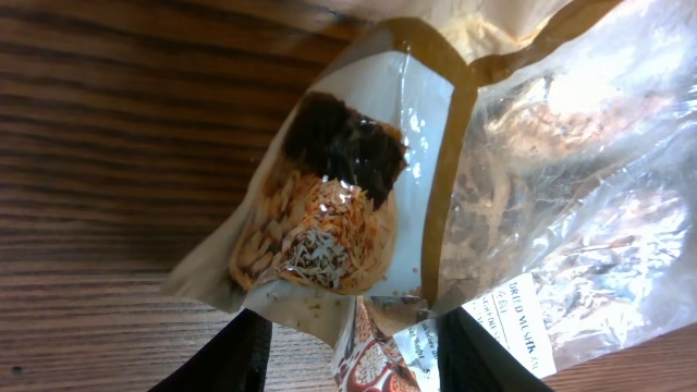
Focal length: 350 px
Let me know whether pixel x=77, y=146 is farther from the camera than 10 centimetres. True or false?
false
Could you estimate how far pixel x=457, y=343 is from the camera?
6.8 centimetres
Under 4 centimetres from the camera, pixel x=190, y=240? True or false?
false
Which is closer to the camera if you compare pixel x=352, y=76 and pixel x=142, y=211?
pixel x=352, y=76
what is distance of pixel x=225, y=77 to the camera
7.6 centimetres
